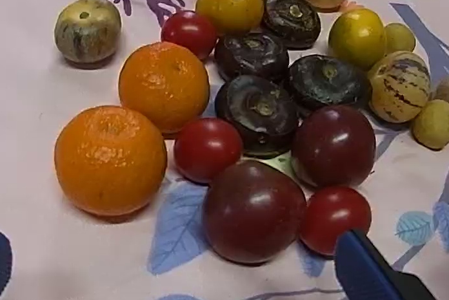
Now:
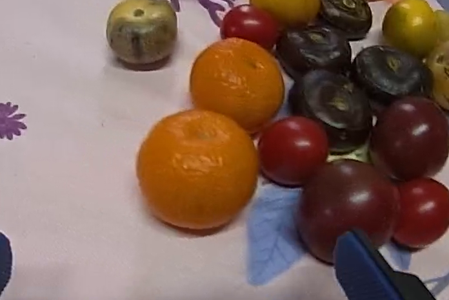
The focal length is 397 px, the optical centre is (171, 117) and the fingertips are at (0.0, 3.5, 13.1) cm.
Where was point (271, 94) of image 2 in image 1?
[193, 96]
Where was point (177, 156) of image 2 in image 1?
[82, 146]
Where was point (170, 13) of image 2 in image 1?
[115, 17]
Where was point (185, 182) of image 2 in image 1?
[87, 170]
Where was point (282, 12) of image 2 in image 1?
[223, 19]
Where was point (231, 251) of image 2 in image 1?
[137, 240]
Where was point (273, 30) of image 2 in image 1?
[211, 35]
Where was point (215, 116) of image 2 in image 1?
[129, 113]
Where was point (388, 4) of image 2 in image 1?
[337, 15]
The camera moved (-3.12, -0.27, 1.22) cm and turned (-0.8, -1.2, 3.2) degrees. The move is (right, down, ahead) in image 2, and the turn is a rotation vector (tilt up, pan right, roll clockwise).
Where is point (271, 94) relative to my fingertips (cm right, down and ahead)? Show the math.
Match in image 1: (193, 96)
Lens distortion: small
With the camera's turn undone = (193, 96) rotated by (0.8, 1.2, -3.2) degrees = (200, 89)
Disparity in x = 200 − 271 = -71 px
Pixels from centre = 200 − 171 = 29 px
Depth = (focal length × move right − pixels from centre × move ahead) ÷ disparity = (397 × (-3.12) − 29 × 1.22) ÷ (-71) = (-1238.64 − 35.38) ÷ (-71) = -1274.02 ÷ (-71) = 17.9 cm
Right of the camera = (x − centre x) × depth ÷ focal length = (271 − 171) × 17.9 ÷ 397 = 4.5 cm
Down from the camera = (y − centre y) × depth ÷ focal length = (94 − 117) × 17.9 ÷ 397 = -1.0 cm
From the fingertips = (right, down, depth) − fingertips = (4.5, -1.0, 17.9) − (0.0, 3.5, 13.1) = (4.5, -4.5, 4.8) cm
Between the fingers? no
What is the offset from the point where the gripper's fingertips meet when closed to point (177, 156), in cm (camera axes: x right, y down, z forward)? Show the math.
Match in image 1: (82, 146)
Lens distortion: small
With the camera's turn undone = (82, 146) rotated by (0.8, 1.2, -3.2) degrees = (92, 145)
Disparity in x = 92 − 177 = -85 px
Pixels from centre = 92 − 171 = -79 px
Depth = (focal length × move right − pixels from centre × move ahead) ÷ disparity = (397 × (-3.12) − (-79) × 1.22) ÷ (-85) = (-1238.64 − (-96.38)) ÷ (-85) = -1142.26 ÷ (-85) = 13.4 cm
Right of the camera = (x − centre x) × depth ÷ focal length = (177 − 171) × 13.4 ÷ 397 = 0.2 cm
Down from the camera = (y − centre y) × depth ÷ focal length = (156 − 117) × 13.4 ÷ 397 = 1.3 cm
From the fingertips = (right, down, depth) − fingertips = (0.2, 1.3, 13.4) − (0.0, 3.5, 13.1) = (0.2, -2.2, 0.3) cm
Between the fingers? no
